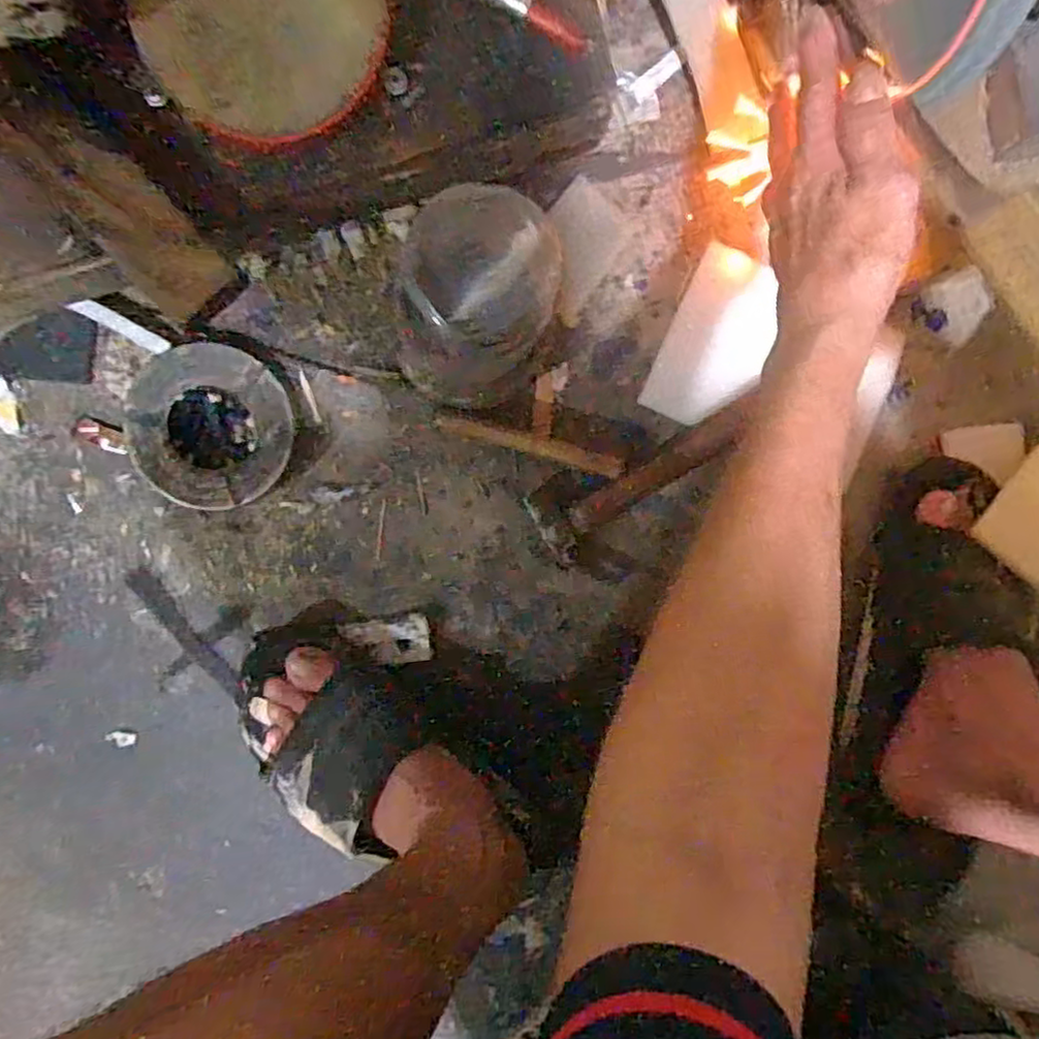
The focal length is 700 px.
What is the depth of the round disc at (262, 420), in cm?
47.3
